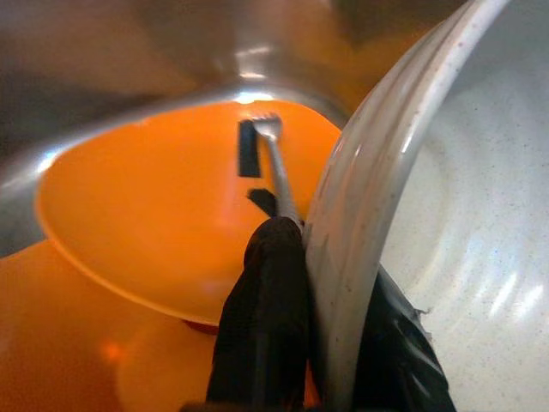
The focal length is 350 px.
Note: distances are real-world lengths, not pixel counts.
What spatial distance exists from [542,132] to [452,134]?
27 mm

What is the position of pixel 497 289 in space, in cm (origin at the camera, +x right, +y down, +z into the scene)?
(9.3, 3.5, 14.3)

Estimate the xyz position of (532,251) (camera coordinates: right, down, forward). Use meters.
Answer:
(0.104, 0.018, 0.138)

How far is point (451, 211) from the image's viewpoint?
5.41 inches

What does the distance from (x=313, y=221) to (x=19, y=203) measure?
25.6 centimetres

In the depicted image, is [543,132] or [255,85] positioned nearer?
[543,132]

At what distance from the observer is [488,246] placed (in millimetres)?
141

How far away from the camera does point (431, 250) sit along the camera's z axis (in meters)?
0.142

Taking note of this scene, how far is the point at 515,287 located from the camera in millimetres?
142

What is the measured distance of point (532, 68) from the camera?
9.6 cm

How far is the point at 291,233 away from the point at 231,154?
0.641 feet

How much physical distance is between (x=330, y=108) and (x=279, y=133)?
0.184 ft

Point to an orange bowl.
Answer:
(155, 215)

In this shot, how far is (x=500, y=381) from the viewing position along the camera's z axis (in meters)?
0.137

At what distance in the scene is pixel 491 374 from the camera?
138mm

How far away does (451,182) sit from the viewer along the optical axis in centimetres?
13.2

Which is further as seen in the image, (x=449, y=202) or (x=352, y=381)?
(x=449, y=202)

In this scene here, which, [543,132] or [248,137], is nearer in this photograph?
[543,132]

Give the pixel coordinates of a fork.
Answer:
[276,158]
